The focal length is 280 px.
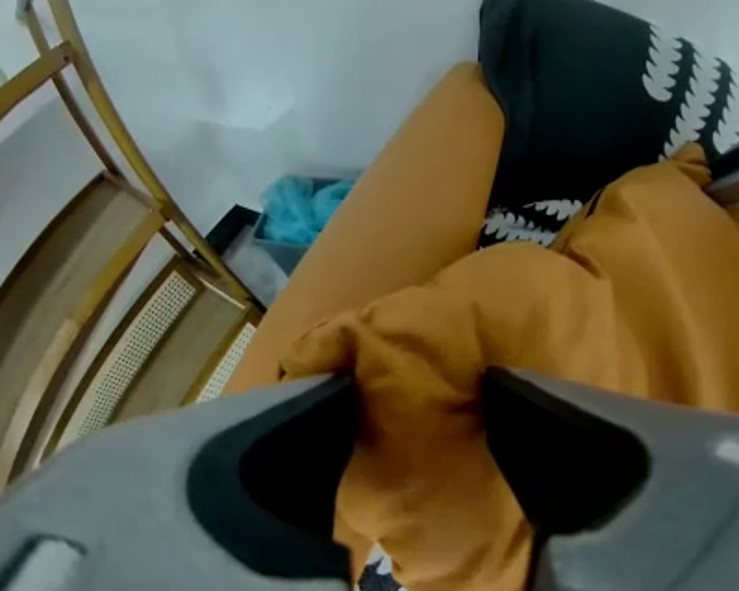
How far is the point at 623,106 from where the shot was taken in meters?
0.19

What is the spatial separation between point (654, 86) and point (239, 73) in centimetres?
72.0

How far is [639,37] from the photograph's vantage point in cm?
13.8

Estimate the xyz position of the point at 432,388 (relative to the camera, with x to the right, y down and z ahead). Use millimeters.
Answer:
(20, 32, 93)

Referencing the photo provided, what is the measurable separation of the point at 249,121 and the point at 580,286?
2.196 feet

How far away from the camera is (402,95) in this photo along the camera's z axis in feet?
1.28

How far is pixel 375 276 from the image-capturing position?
0.16 meters

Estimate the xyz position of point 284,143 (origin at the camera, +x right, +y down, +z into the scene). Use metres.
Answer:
(-0.201, -0.328, 0.563)

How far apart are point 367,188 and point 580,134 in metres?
0.28

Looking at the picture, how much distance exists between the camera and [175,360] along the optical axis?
26.69 inches

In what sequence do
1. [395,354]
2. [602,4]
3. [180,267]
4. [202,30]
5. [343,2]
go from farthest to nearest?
[180,267], [202,30], [343,2], [602,4], [395,354]

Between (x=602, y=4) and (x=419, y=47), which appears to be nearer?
(x=602, y=4)

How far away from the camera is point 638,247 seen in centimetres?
12.5

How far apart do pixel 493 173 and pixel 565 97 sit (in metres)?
0.16

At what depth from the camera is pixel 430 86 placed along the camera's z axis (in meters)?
0.36

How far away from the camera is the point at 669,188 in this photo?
142mm

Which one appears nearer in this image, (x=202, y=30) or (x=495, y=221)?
(x=495, y=221)

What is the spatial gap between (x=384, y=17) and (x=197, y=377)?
763mm

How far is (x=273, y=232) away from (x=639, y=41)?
67.9cm

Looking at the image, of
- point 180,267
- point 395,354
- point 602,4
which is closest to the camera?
point 395,354

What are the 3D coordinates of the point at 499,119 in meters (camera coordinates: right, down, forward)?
(0.134, -0.185, 0.237)

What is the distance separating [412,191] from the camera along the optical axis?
185mm

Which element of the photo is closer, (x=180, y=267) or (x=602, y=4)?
(x=602, y=4)
